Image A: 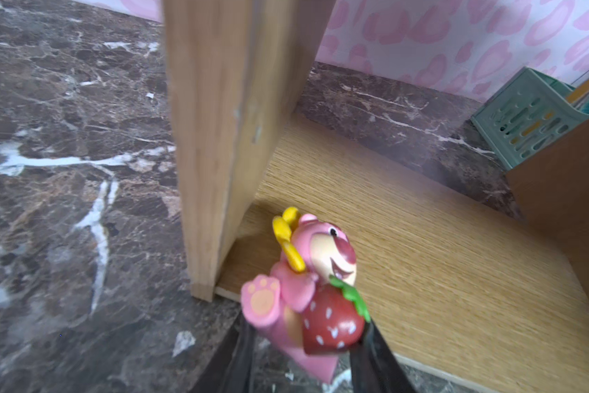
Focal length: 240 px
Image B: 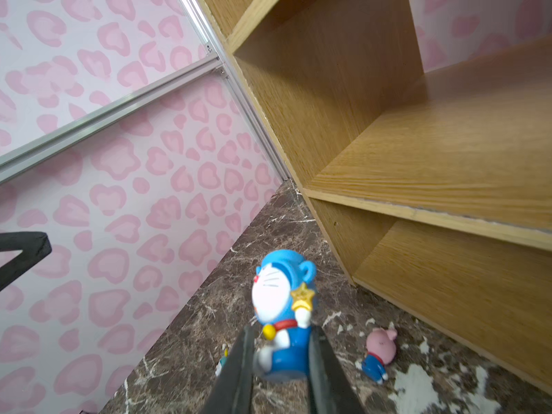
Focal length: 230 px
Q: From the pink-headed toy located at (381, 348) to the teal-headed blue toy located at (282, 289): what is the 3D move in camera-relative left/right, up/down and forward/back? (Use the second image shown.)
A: 4.2 in left, 4.2 in up, 5.9 in back
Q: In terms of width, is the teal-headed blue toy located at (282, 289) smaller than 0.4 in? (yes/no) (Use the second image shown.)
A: no
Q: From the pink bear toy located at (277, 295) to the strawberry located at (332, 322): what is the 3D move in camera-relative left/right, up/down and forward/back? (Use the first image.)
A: 0.7 in right, 0.1 in down, 0.4 in back
